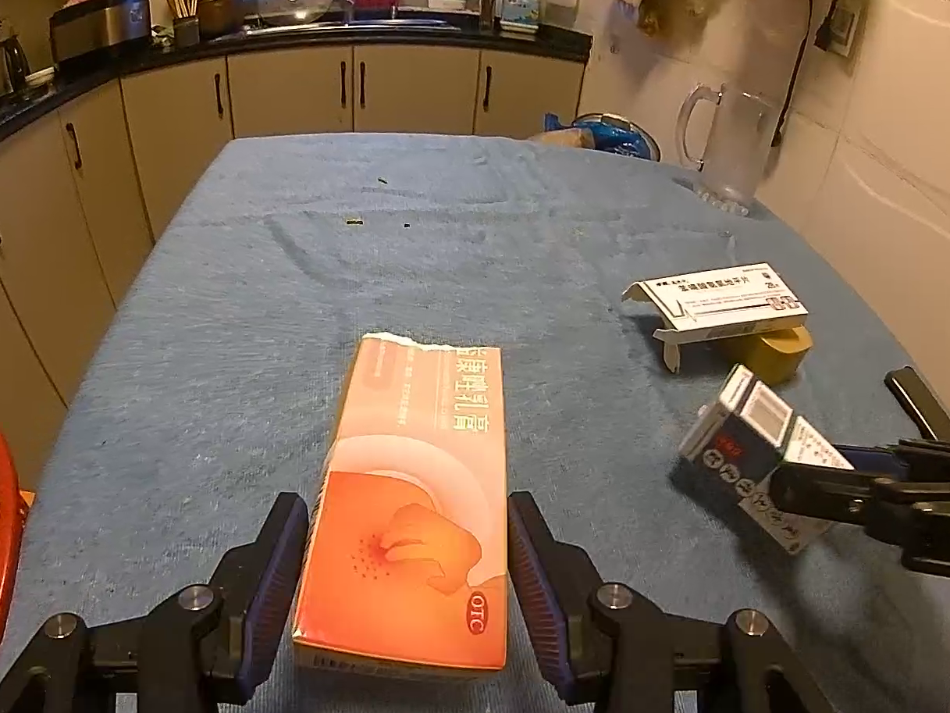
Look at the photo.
**Question:** How far should the jaws open to grab the orange carton at x=402, y=583?
**Answer:** 1.8 inches

**Question:** Which is the closer of the two, the orange carton at x=402, y=583 or the blue table cloth at x=203, y=407?
**Answer:** the orange carton

